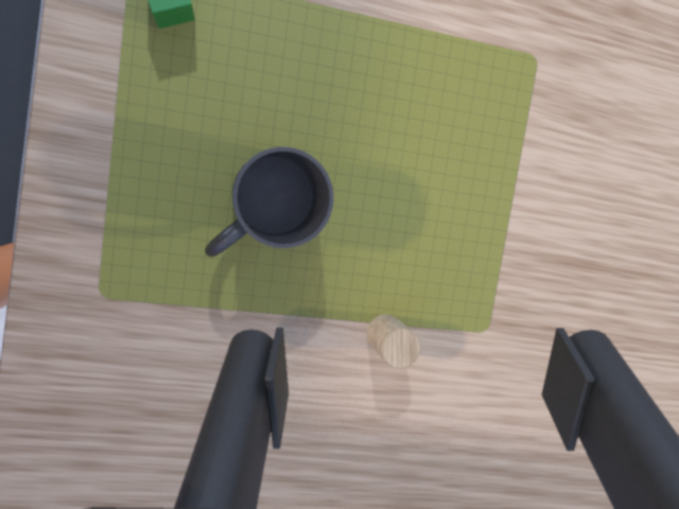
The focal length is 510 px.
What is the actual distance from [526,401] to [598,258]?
168mm

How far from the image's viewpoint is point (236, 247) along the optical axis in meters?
0.452

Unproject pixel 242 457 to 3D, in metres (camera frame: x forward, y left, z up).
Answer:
(0.099, 0.019, -0.040)

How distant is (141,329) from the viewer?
445mm

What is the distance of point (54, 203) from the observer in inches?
16.41

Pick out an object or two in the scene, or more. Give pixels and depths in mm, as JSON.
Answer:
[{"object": "cylinder", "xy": [394, 341], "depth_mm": 441}, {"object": "mug", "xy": [278, 200], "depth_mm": 450}]

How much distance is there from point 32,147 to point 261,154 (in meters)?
0.195

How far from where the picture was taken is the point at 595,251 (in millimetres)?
532

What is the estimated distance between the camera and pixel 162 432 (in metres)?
0.462

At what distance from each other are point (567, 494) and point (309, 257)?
0.398 m

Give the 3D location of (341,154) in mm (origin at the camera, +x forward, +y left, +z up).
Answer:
(461, -1, 90)

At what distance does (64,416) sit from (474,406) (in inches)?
15.25

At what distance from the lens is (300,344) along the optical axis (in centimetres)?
47.8

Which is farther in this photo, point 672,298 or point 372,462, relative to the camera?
point 672,298

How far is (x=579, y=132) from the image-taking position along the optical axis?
50.9 centimetres

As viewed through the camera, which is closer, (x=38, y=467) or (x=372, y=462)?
(x=38, y=467)

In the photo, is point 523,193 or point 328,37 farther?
point 523,193

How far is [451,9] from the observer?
46.4 centimetres
